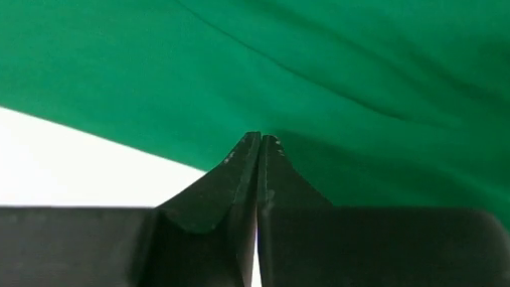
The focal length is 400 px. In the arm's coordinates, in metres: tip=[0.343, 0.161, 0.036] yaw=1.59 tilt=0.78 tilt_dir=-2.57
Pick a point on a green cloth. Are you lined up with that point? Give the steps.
Green cloth: at (389, 13)
Spot straight below the gripper: (279, 134)
Gap right in the image ≈ 0.043 m
Gap up in the image ≈ 0.050 m
Image right, in the arm's axes = (cos(yaw), sin(yaw)) = (cos(1.59), sin(1.59)) = (-0.019, 1.000)
Image up, in the arm's axes = (-sin(yaw), cos(yaw)) = (-1.000, -0.019)
Move = gap right × image right + gap up × image up = 0.043 × (-0.019, 1.000) + 0.050 × (-1.000, -0.019) = (-0.051, 0.042) m
New position = tip + move = (0.343, 0.161) + (-0.051, 0.042) = (0.292, 0.203) m
Length of the move = √((-0.051)² + 0.042²) = 0.066 m
Lined up (within 0.02 m)? 0.066 ≥ 0.02, so no
